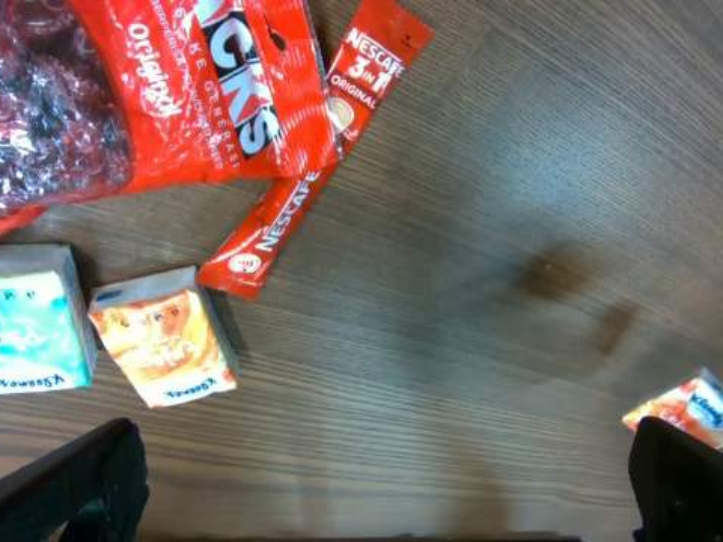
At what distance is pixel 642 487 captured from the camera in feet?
0.291

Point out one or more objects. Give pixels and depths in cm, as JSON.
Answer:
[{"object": "red Nescafe sachet", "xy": [312, 151], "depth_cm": 21.3}, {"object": "teal tissue pack", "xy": [8, 319], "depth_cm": 21.9}, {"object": "red snack bag", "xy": [176, 91], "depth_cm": 16.9}]

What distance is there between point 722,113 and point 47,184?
1.119ft

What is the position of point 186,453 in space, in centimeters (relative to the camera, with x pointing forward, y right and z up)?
(34.8, -12.2, -12.8)

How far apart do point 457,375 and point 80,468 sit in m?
0.313

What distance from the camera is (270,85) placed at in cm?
19.0

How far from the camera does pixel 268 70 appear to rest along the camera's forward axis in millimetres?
185

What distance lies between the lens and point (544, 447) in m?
0.472

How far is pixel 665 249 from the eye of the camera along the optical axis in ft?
1.094

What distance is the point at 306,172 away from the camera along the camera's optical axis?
22.0 centimetres

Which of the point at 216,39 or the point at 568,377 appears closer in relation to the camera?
the point at 216,39

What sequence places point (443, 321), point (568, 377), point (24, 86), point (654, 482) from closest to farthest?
point (654, 482) < point (24, 86) < point (443, 321) < point (568, 377)

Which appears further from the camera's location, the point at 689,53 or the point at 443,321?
the point at 443,321

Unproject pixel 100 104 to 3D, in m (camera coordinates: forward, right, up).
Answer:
(0.165, -0.086, 0.055)

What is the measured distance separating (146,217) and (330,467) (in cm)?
26.1

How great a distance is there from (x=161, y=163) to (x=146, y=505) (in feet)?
0.992

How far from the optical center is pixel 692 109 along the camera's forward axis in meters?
0.266

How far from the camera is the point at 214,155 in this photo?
0.189 meters
